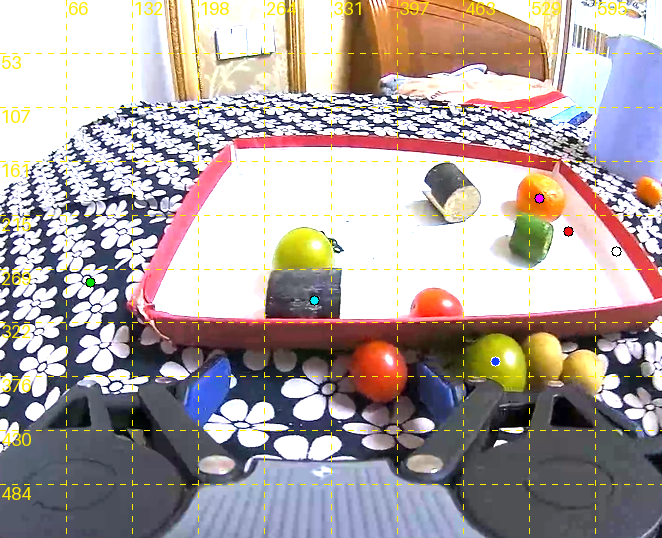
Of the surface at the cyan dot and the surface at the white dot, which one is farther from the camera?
the surface at the white dot
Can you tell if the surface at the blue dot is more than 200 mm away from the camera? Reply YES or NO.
NO
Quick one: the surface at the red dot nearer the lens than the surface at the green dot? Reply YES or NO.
NO
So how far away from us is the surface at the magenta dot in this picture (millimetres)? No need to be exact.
241 mm
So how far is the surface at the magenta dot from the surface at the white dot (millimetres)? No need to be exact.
79 mm
